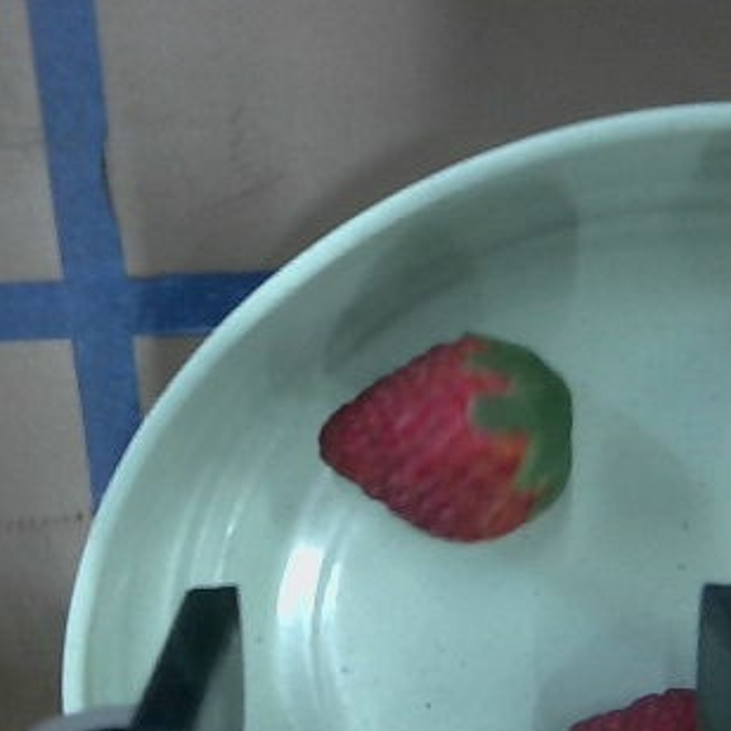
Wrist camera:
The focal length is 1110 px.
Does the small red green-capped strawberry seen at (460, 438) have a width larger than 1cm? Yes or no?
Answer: yes
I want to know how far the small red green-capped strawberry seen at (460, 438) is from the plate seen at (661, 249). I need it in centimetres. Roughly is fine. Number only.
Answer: 4
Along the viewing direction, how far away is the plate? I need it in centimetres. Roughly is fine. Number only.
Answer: 17
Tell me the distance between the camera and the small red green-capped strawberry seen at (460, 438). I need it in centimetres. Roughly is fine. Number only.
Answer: 16
